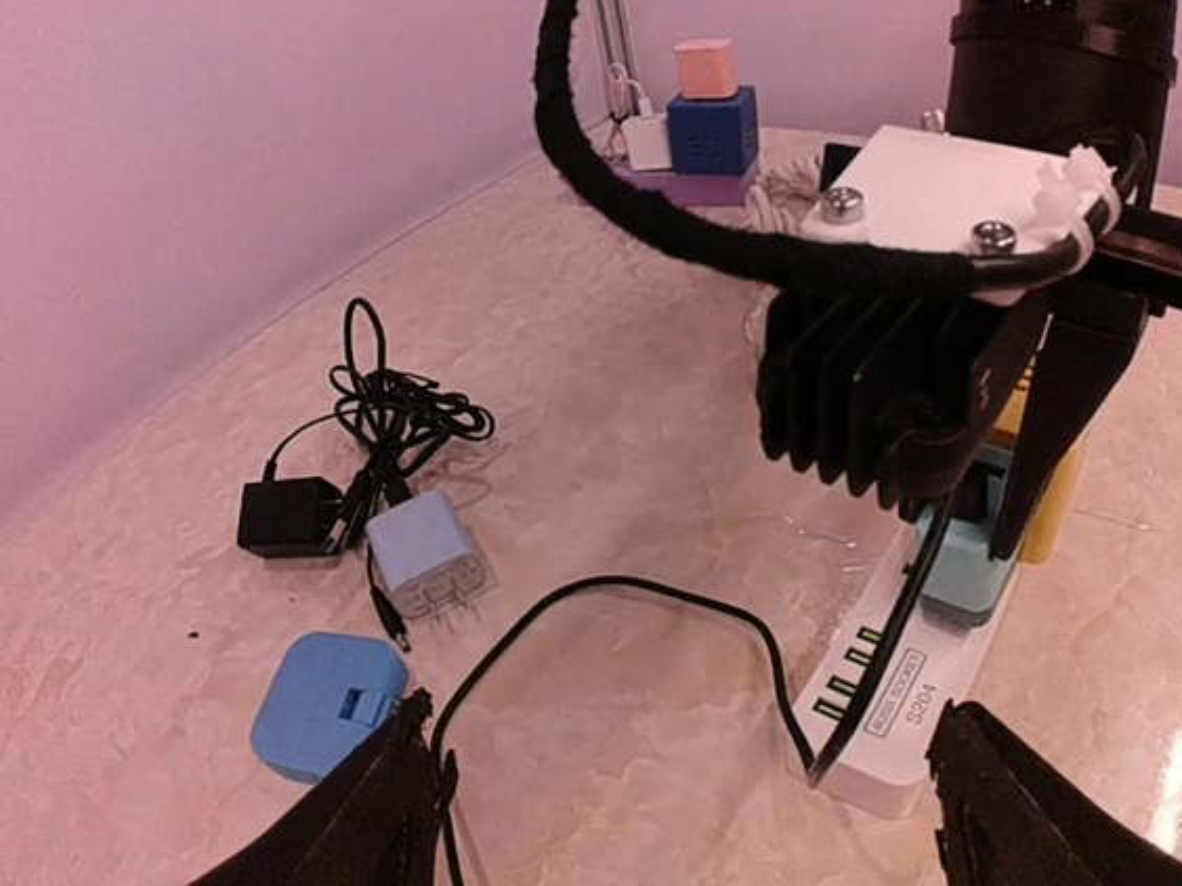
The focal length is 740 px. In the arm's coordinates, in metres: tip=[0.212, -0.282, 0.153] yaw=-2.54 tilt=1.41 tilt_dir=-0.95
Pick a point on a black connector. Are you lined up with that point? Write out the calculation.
Black connector: pixel (286, 517)
Spot straight below the gripper: below the image
Gap right in the image ≈ -0.208 m
Gap up in the image ≈ 0.181 m
Image right, in the arm's axes = (cos(yaw), sin(yaw)) = (cos(-2.54), sin(-2.54)) = (-0.824, -0.566)
Image up, in the arm's axes = (-sin(yaw), cos(yaw)) = (0.566, -0.824)
Move = gap right × image right + gap up × image up = -0.208 × (-0.824, -0.566) + 0.181 × (0.566, -0.824) = (0.274, -0.031) m
Target = tip + move = (0.212, -0.282) + (0.274, -0.031) = (0.486, -0.313) m
Distance to move = √(0.274² + (-0.031)²) = 0.276 m
Lined up (within 0.02 m)? 0.276 ≥ 0.02, so no
